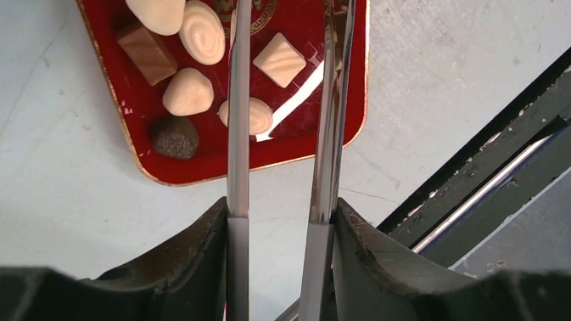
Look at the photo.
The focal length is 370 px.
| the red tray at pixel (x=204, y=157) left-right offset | Left: 6 centimeters. |
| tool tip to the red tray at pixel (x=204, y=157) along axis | 9 centimeters. |
